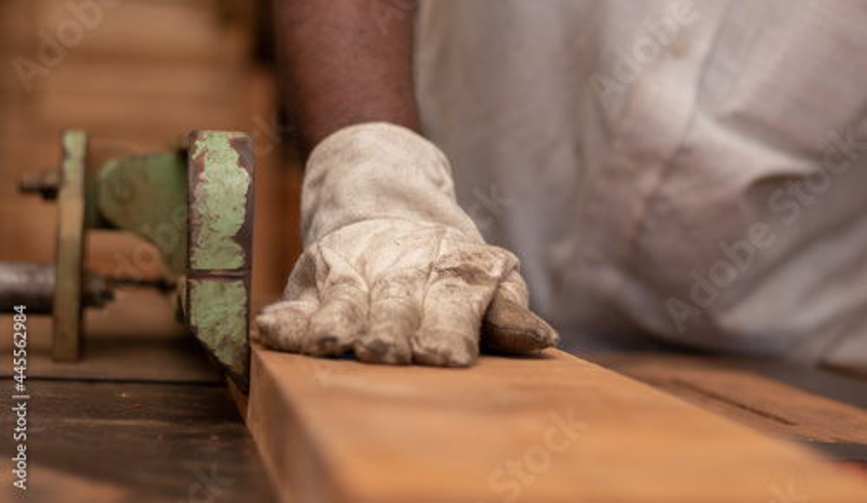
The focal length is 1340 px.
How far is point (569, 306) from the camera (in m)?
1.321
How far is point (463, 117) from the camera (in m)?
1.374
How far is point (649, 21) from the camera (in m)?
1.205
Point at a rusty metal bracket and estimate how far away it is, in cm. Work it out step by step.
Position in the image: (70, 248)
Endpoints: (66, 359), (75, 130)
Span in the image = sqrt((75 - 66)^2 + (359 - 130)^2) = 229 px
Real span ≈ 17.4 cm
Depth = focal length * real span / span in the image = 1340 * 17.4 / 229 = 101.8 cm
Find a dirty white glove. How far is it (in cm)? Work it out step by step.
Position in the image: (396, 262)
Endpoints: (306, 176), (534, 349)
Span in the image = sqrt((534 - 306)^2 + (349 - 176)^2) = 286 px
Real span ≈ 17.6 cm
Depth = focal length * real span / span in the image = 1340 * 17.6 / 286 = 82.5 cm
